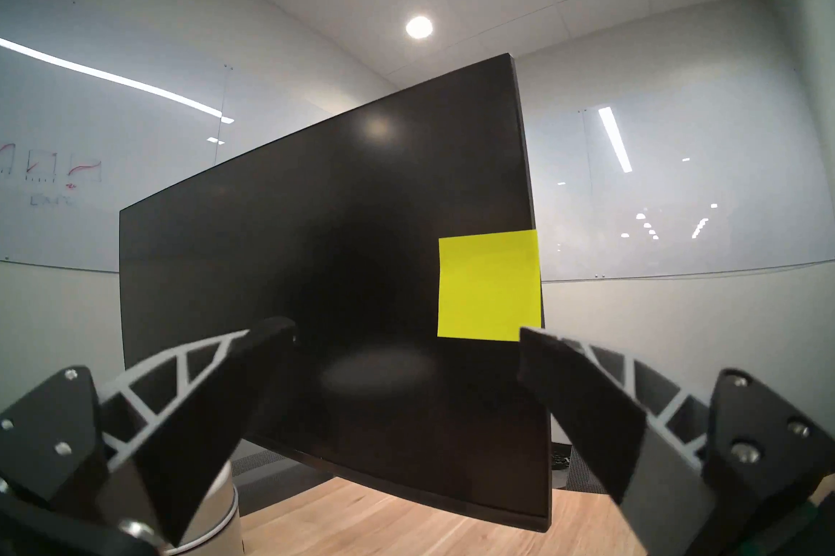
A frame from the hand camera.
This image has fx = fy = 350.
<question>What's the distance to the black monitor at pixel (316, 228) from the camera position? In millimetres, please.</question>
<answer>Maybe 350 mm.</answer>
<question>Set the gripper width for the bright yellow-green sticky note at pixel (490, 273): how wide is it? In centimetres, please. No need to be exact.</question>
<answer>7 cm, roughly.</answer>
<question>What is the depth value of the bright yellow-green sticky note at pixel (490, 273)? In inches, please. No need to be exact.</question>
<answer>10 in or so.</answer>
